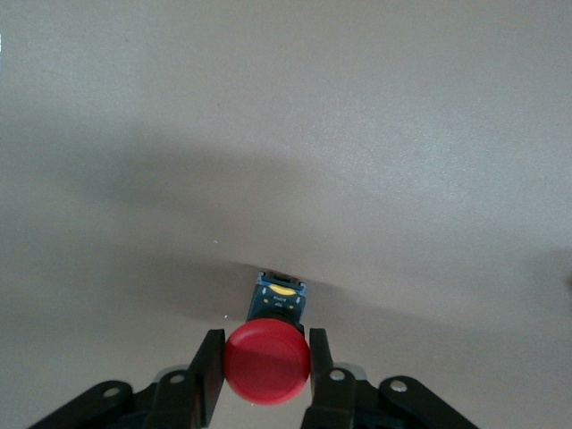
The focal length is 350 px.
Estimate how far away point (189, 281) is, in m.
0.222
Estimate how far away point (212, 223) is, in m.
0.216
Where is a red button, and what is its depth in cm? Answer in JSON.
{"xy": [266, 353], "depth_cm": 13.8}
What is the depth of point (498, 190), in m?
0.216
